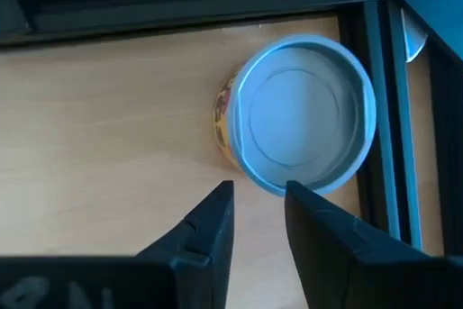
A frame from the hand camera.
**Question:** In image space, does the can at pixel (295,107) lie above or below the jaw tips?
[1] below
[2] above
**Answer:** 2

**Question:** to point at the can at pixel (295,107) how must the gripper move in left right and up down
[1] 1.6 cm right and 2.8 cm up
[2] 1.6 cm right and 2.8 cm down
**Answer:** 1

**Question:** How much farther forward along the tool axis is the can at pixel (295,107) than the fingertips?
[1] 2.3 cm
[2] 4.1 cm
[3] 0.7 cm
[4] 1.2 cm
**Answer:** 1

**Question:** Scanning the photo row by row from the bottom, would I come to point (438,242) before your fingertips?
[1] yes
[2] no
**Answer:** 1

